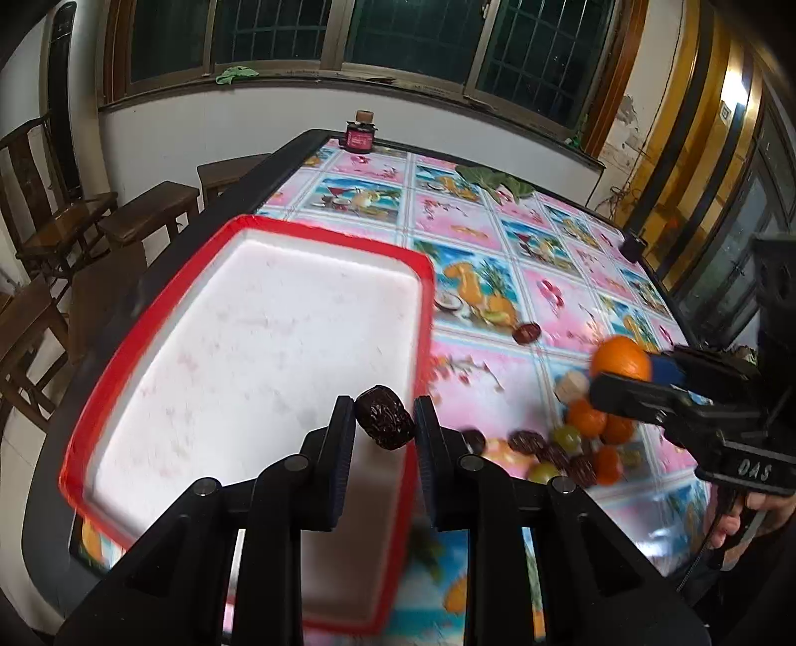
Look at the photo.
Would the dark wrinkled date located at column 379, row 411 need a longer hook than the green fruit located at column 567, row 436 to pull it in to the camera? no
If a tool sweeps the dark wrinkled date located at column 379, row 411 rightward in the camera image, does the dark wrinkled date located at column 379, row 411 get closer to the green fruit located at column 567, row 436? yes
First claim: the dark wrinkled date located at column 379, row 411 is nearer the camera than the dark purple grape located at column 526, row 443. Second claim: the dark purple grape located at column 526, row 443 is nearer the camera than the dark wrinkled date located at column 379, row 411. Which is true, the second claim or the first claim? the first claim
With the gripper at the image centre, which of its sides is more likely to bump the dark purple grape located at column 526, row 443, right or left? right
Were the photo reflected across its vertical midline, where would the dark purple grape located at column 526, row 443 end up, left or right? left
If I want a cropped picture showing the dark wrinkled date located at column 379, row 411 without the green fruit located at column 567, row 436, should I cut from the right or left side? right
